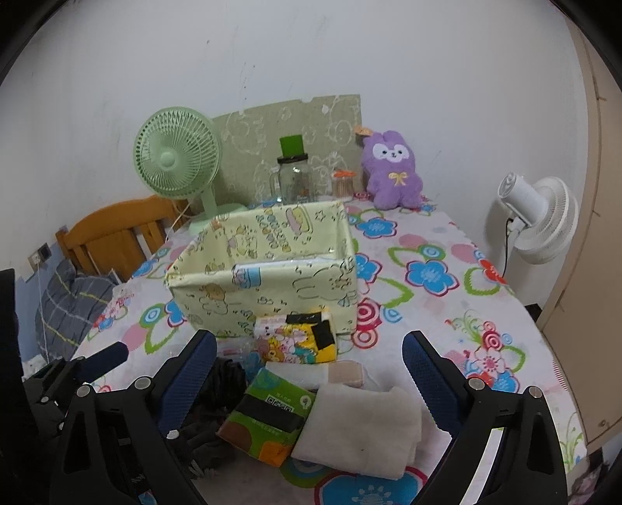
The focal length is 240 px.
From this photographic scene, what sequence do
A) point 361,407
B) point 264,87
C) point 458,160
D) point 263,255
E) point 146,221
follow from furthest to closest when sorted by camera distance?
point 146,221 > point 458,160 > point 264,87 > point 263,255 > point 361,407

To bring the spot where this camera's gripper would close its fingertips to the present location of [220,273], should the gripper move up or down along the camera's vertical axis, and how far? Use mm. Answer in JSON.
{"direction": "up", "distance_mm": 30}

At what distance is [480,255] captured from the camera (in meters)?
0.336

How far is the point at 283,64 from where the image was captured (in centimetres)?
46.2

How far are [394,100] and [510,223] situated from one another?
482mm

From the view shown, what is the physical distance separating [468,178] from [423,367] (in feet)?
2.476

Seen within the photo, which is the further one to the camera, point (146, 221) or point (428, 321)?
point (146, 221)

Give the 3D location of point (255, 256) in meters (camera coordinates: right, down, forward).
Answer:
(-0.084, -0.015, 0.370)

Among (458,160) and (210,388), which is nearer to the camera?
(210,388)

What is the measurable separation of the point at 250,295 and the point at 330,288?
77 mm

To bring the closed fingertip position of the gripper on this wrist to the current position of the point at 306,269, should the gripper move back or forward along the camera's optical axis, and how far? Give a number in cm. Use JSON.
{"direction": "forward", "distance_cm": 7.4}

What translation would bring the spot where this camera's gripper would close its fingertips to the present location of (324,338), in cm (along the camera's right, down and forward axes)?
(1.3, 3.1, 8.6)

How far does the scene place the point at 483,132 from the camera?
506mm

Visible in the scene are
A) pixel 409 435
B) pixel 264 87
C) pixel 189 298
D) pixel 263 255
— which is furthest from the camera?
pixel 264 87

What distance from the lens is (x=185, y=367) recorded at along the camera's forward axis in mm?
78

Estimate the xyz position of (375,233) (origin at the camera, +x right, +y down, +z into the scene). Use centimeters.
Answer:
(12.6, -6.2, 43.8)

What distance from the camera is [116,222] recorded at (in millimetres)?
700

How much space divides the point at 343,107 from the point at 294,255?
451 mm

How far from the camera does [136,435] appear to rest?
0.130ft

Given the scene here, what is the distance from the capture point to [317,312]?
0.224m

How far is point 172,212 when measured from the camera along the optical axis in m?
0.671

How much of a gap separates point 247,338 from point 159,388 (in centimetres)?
19.3

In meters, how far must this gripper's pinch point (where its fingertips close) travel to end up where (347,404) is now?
0.086

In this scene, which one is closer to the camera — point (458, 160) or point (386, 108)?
point (386, 108)

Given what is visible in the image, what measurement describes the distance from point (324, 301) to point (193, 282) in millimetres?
130

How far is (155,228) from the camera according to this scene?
718 millimetres

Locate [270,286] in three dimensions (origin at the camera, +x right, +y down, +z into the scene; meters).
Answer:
(-0.035, 0.018, 0.216)
